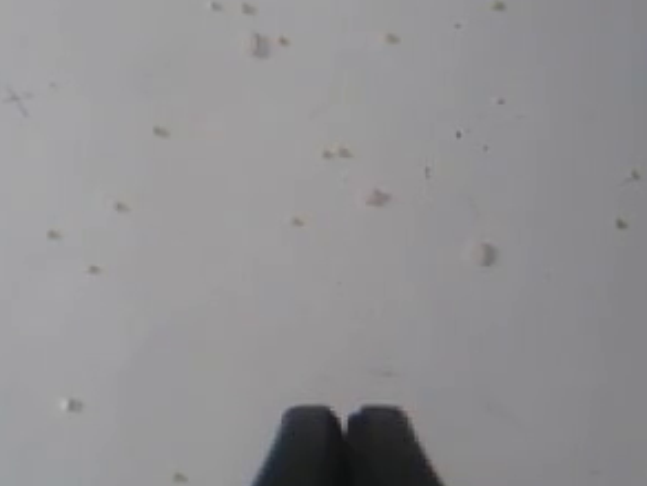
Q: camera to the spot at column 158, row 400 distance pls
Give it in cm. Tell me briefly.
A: The depth is 21.5 cm.
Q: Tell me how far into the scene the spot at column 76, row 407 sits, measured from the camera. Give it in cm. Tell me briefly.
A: About 21.4 cm from the camera.
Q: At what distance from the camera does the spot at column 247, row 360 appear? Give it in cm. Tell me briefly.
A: Its depth is about 21.5 cm.
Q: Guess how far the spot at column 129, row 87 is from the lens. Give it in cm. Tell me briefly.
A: 20.1 cm from the camera.
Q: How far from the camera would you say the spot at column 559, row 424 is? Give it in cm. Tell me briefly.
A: 22.5 cm from the camera.
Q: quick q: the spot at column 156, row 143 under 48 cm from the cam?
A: Yep.
